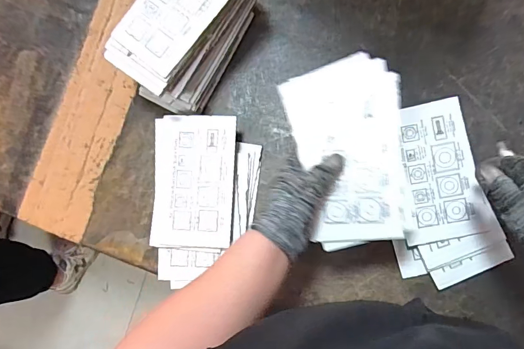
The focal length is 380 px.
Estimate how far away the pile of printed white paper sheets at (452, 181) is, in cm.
45.8
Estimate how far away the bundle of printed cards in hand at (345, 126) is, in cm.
39.5
